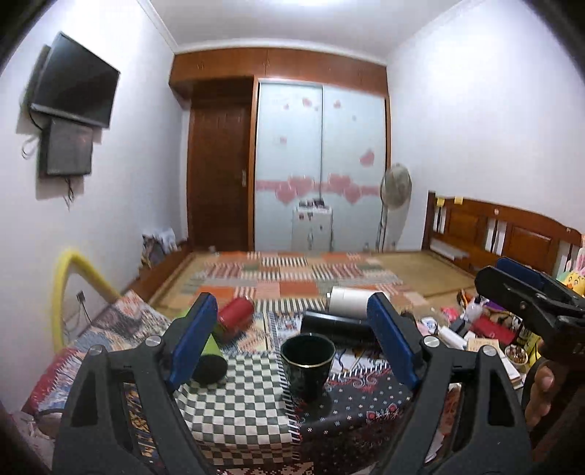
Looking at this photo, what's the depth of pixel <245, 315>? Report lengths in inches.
17.5 in
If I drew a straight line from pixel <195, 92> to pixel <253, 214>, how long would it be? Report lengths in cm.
176.6 cm
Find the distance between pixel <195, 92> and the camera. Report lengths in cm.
219.6 cm
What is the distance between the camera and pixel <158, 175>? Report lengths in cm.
199.4 cm
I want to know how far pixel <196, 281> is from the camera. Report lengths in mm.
1065 mm
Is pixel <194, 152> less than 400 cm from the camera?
yes
